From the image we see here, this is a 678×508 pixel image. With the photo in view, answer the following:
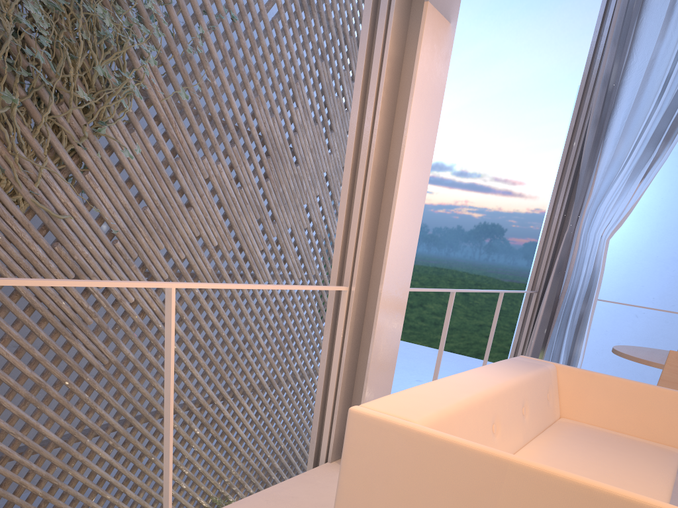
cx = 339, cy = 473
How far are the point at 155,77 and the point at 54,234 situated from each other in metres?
0.87

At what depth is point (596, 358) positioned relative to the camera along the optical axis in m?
8.43

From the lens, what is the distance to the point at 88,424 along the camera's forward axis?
8.60ft

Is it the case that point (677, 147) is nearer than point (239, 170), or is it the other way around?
point (239, 170)

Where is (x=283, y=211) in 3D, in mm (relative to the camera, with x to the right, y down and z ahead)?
(-358, -1675, 3485)

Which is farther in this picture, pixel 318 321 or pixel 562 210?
pixel 318 321

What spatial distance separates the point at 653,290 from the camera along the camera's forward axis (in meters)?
7.80

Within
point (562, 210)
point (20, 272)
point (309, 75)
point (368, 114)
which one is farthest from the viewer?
point (309, 75)

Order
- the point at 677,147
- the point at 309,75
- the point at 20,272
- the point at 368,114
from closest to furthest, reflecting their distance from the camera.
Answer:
the point at 368,114, the point at 20,272, the point at 309,75, the point at 677,147

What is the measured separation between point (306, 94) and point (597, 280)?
221cm

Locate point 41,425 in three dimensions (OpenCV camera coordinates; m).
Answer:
(-1.31, -0.21, 2.40)

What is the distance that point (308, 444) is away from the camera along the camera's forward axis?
15.8 ft

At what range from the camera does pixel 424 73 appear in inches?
47.0

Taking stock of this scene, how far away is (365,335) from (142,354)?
1811 millimetres

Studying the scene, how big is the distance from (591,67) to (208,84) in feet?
6.02

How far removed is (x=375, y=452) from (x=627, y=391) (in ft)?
3.25

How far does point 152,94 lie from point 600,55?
79.5 inches

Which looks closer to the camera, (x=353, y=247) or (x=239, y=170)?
(x=353, y=247)

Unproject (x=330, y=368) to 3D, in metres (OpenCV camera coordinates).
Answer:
(-0.02, -0.29, 1.52)

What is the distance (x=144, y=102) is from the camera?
7.81ft

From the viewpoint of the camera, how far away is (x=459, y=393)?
106 centimetres

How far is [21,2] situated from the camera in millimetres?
1889

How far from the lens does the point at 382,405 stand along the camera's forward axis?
92 cm
